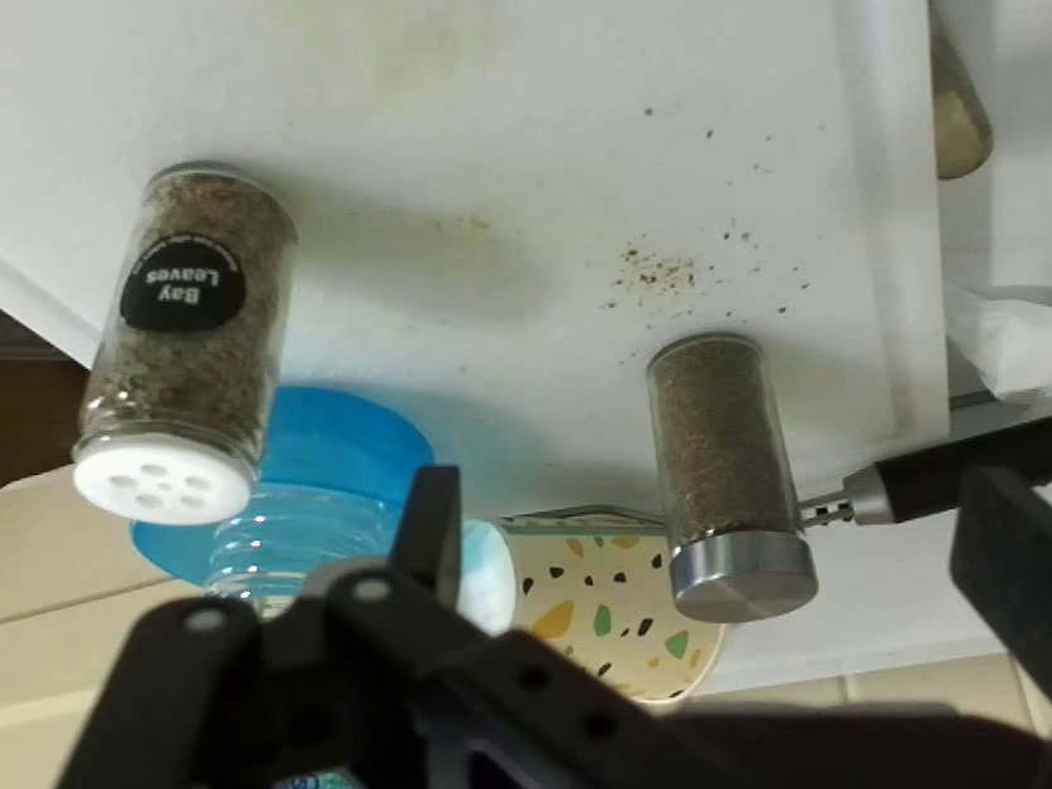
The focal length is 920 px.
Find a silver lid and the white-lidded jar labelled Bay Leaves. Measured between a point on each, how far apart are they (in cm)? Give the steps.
Silver lid: pixel (744, 577), depth ≈ 27.5 cm
White-lidded jar labelled Bay Leaves: pixel (191, 323), depth ≈ 21.6 cm
Offset in the image plane ≈ 16.0 cm
Depth offset = 27.5 - 21.6 = 5.9 cm
Straight-line distance = sqrt(offset in the image plane^2 + depth offset^2) = sqrt(16.0^2 + 5.9^2) = 17.1 cm
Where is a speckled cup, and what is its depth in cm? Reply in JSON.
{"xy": [600, 601], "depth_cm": 36.3}
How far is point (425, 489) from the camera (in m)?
0.144
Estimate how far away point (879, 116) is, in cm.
24.5
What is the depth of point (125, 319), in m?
0.218
